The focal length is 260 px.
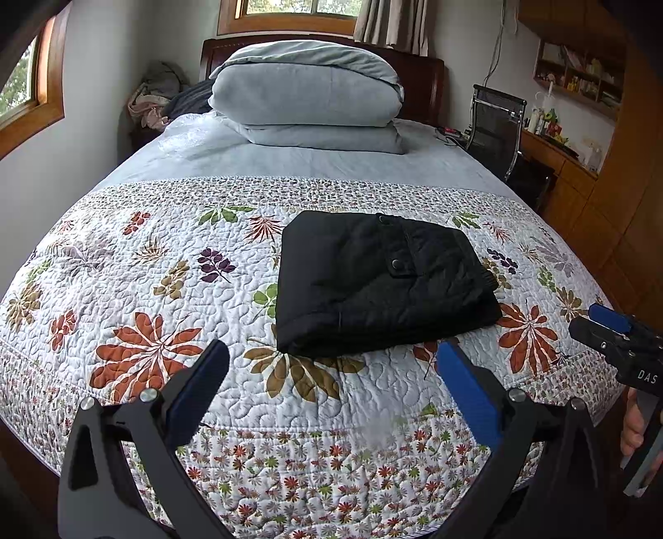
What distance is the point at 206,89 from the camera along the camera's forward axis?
46.82 inches

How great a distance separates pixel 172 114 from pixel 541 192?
2.633m

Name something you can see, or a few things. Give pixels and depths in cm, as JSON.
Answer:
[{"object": "floral quilt", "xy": [137, 290], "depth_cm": 33.9}, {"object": "black pants", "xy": [381, 286], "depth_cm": 32.3}, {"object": "folded grey duvet", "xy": [307, 100], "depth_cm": 75.3}]

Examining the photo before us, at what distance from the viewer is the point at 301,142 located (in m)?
0.885

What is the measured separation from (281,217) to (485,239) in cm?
50.2

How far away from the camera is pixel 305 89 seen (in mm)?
730

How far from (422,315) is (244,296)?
255mm

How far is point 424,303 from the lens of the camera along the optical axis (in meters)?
0.301

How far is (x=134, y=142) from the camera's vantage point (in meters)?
1.267

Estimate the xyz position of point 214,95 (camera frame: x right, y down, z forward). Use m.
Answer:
(-0.412, -0.626, 0.667)

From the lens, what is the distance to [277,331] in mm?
290

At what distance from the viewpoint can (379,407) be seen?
0.259 m

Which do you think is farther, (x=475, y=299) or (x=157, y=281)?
(x=157, y=281)

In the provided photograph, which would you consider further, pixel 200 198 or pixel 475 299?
pixel 200 198

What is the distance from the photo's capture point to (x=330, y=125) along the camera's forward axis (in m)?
0.856

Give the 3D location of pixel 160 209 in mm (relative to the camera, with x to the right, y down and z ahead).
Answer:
(-431, -163, 524)

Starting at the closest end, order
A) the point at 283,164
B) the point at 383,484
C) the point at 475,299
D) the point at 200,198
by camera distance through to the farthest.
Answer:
1. the point at 383,484
2. the point at 475,299
3. the point at 200,198
4. the point at 283,164

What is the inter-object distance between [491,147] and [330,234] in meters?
1.609
